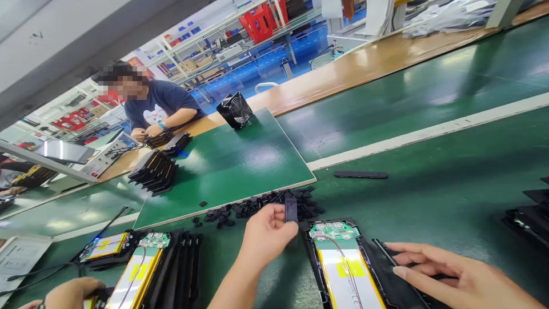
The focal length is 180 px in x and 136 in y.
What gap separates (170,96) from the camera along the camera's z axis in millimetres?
1079

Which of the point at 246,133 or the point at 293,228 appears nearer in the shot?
the point at 293,228

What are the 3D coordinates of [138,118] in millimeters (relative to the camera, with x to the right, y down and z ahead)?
(-993, -355, 1188)

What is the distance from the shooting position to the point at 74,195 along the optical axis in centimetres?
107.7

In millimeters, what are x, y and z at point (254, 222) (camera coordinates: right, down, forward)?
(-33, 144, 274)

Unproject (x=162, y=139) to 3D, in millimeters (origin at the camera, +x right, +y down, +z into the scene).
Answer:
(-703, -124, 1031)

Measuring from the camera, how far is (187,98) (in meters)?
1.090

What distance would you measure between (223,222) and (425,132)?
57.8 centimetres

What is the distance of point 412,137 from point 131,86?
1.554 meters

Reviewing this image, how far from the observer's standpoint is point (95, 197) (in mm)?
988

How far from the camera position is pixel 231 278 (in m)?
0.219

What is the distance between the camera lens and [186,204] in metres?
0.588

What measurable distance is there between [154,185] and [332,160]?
611 millimetres

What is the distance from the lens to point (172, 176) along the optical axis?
0.679 metres

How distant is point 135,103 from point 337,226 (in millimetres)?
1502

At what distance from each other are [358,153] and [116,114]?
4497mm

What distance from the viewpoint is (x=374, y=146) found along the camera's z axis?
1.666 feet

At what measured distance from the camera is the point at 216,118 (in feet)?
4.415

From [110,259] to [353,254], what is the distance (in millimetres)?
593
